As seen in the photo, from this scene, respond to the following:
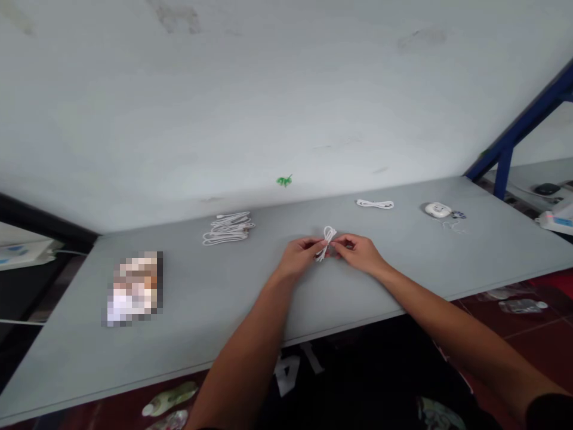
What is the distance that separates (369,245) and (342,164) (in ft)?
1.202

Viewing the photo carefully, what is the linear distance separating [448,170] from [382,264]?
1.753ft

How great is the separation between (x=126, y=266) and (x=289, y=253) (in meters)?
0.361

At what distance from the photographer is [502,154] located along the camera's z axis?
0.451 metres

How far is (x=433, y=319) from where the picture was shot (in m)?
0.275

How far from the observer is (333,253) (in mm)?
413

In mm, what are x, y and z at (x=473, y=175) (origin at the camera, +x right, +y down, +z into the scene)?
(623, -173, 544)

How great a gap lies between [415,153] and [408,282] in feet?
1.691

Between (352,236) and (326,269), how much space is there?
0.420 feet

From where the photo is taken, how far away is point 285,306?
33.2cm

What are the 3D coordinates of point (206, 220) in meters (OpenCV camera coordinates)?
(-0.209, 0.021, 0.551)

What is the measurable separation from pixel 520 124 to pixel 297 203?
0.639 m

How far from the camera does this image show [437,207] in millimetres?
449

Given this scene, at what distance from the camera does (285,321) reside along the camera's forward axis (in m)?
0.330

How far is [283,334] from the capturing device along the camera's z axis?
323 mm

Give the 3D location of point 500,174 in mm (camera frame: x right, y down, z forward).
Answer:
(637, -160, 474)

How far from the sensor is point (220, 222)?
0.535 meters

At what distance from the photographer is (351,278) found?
41.4 centimetres
